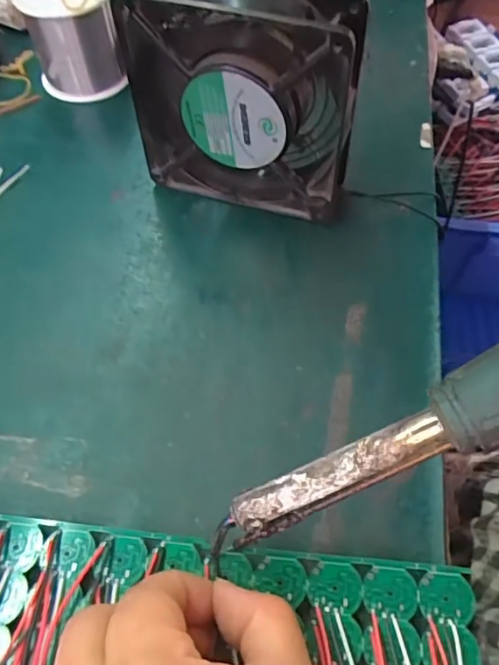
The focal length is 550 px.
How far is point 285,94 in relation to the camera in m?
0.278

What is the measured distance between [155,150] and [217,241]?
70mm

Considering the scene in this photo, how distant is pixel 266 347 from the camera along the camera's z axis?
0.952ft

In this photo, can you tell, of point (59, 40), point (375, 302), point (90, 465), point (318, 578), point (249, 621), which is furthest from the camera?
point (59, 40)

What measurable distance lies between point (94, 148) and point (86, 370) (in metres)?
0.179

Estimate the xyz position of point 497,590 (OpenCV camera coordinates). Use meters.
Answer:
(0.113, 0.117, 0.252)

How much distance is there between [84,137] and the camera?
0.389 meters

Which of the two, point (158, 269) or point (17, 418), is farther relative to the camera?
point (158, 269)

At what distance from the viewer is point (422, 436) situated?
19.1 cm

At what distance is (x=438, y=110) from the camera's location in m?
0.931

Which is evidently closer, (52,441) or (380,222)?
(52,441)

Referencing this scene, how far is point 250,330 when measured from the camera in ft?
0.976

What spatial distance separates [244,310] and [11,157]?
202 mm

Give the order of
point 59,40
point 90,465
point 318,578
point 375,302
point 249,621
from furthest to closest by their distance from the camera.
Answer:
point 59,40, point 375,302, point 90,465, point 318,578, point 249,621

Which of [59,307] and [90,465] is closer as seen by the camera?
[90,465]

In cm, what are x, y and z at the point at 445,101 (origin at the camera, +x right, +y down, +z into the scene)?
(32.2, -38.1, 89.0)

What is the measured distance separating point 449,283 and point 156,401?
2.432 feet

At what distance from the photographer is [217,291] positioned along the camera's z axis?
12.25 inches

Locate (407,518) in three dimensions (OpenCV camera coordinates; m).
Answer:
(0.069, 0.081, 0.242)

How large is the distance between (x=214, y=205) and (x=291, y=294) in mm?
84

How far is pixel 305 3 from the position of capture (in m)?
0.262

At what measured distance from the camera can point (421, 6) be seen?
1.598ft

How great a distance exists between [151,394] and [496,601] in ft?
0.606
